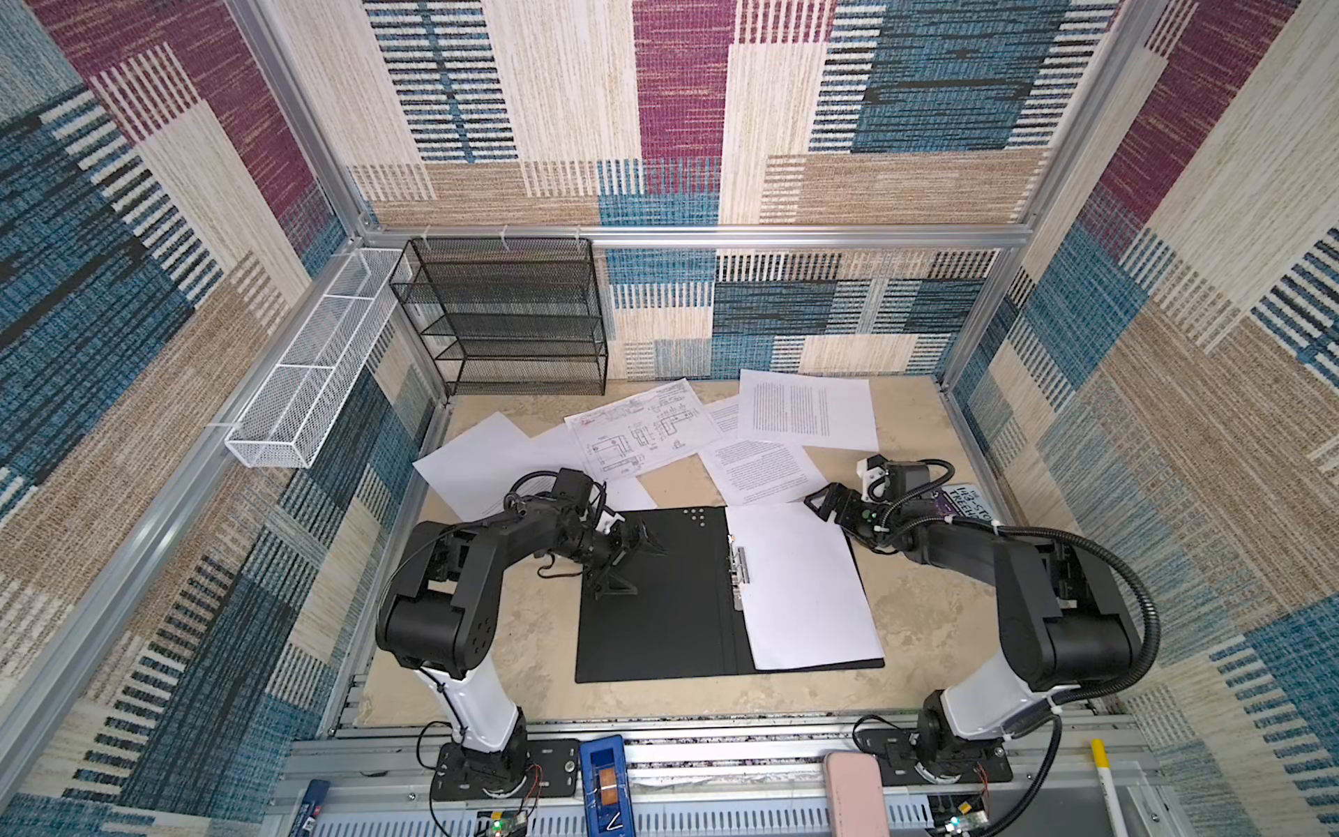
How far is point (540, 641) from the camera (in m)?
0.868
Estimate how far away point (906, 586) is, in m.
0.921
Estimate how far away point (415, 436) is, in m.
1.171
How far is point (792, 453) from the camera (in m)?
1.107
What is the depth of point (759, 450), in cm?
110.9
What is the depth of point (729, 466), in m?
1.083
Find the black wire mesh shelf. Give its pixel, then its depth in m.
(497, 316), 1.128 m
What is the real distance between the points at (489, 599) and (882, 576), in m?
0.693
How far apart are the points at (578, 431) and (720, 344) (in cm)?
37.3
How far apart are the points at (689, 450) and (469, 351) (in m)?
0.530
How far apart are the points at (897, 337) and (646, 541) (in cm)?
76.2
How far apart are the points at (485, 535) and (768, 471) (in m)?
0.672
